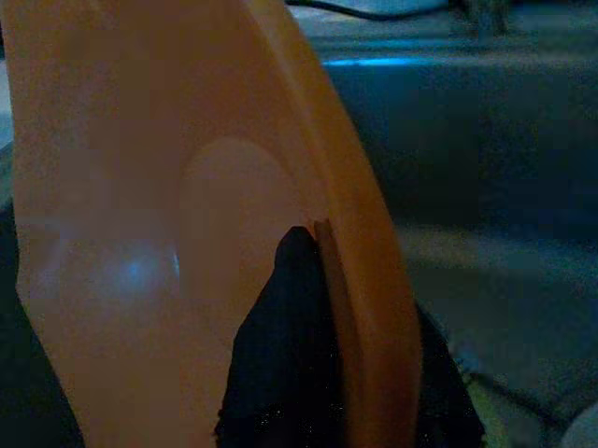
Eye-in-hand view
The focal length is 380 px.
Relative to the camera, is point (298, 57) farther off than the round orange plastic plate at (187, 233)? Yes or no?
No.
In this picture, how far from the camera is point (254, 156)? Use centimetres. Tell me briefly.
10.6 cm or so.
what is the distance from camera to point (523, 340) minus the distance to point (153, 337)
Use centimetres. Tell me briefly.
About 11.2 cm further away.
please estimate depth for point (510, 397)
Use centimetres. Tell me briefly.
25.1 cm or so.
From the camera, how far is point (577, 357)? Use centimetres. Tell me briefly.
About 26.4 cm from the camera.
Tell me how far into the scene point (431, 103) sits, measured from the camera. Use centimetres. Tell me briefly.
Around 27.5 cm.
